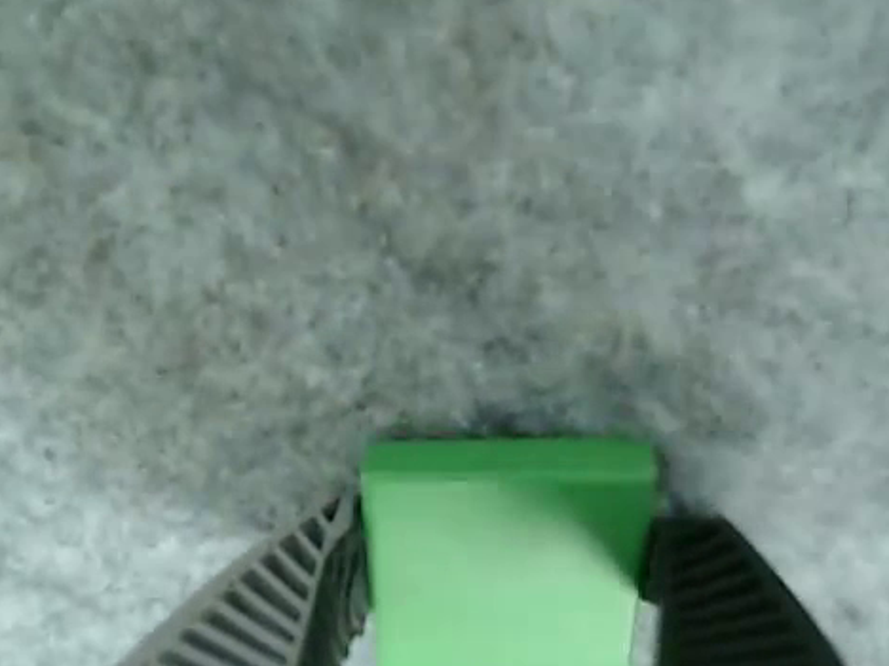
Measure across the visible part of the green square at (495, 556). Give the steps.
Physical size ≈ 3.6 cm
Opposite edges: (368, 560), (640, 552)
Size in pixels = sqrt((640 - 368)^2 + (560 - 552)^2) = 272 px
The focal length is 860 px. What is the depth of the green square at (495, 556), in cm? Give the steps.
Depth = focal length * physical size / size in pixels = 860 * 3.6 / 272 = 11.4 cm
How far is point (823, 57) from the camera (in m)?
0.09
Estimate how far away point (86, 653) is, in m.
0.12
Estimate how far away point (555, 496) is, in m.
0.11
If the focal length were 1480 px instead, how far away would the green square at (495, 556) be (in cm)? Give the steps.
Depth = focal length * physical size / size in pixels = 1480 * 3.6 / 272 = 19.6 cm
